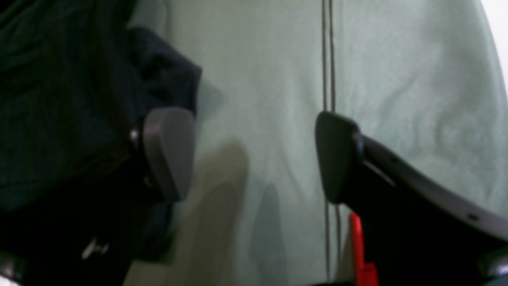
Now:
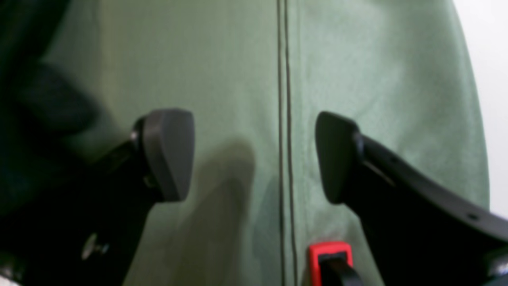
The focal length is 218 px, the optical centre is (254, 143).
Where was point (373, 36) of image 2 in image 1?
[411, 18]
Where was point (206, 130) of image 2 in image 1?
[259, 101]
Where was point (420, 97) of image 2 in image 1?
[456, 76]
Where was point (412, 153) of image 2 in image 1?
[448, 130]
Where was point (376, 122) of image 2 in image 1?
[414, 99]
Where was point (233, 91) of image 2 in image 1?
[282, 67]
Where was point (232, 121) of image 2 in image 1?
[281, 94]
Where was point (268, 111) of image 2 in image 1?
[314, 86]
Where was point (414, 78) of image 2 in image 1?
[451, 59]
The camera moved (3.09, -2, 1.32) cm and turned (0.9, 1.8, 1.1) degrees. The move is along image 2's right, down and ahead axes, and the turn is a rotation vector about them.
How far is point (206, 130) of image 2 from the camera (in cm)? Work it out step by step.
In image 1: (259, 101)
Lens distortion: small
Without the rotation = (259, 101) rotated by (-0.9, -1.8, -1.1) degrees = (251, 105)
Shift in x = 251 − 206 = 45 px
Pixels from centre = 251 − 254 = -3 px
Depth = (focal length × move right − pixels from centre × move ahead) / shift = (218 × 3.09 − (-3) × 1.32) / 45 = (673.62 − (-3.96)) / 45 = 677.58 / 45 = 15.1 cm
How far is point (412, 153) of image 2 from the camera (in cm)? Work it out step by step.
In image 1: (448, 130)
Lens distortion: small
Without the rotation = (448, 130) rotated by (-0.9, -1.8, -1.1) degrees = (436, 130)
Shift in x = 436 − 412 = 24 px
Pixels from centre = 436 − 254 = 182 px
Depth = (focal length × move right − pixels from centre × move ahead) / shift = (218 × 3.09 − 182 × 1.32) / 24 = (673.62 − 240.24) / 24 = 433.38 / 24 = 18.1 cm
